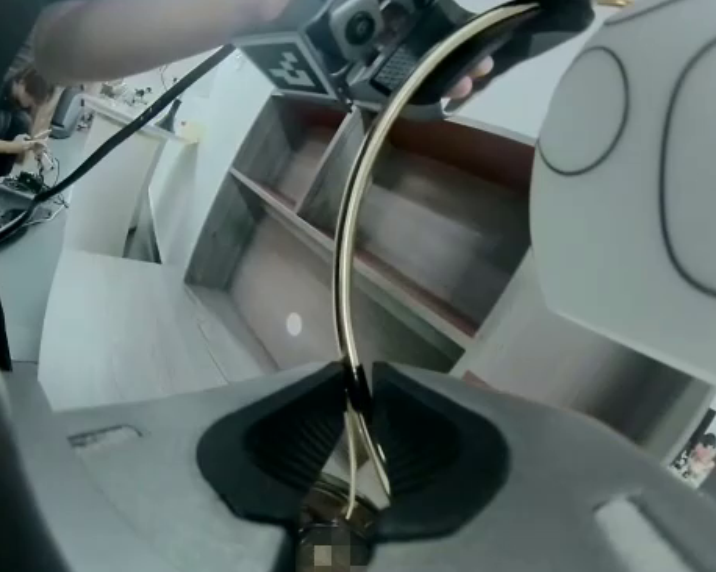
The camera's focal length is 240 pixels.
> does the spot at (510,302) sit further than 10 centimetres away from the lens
Yes
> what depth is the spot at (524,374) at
~28.7 centimetres
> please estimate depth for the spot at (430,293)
~36.9 centimetres
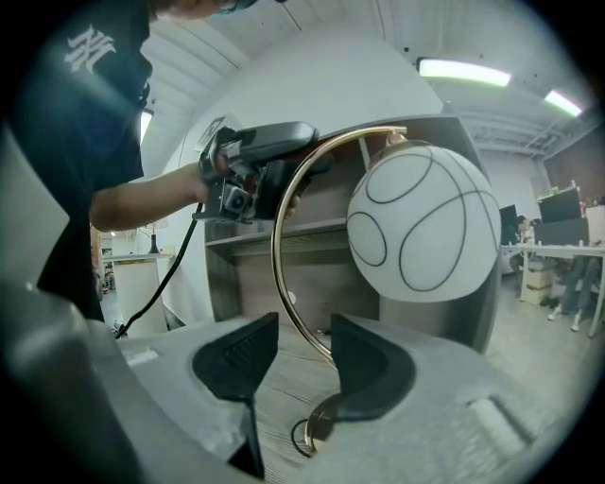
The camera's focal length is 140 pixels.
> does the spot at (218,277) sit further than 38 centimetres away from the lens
Yes
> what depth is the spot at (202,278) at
~80.0 centimetres
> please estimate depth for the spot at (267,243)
~52.9 centimetres
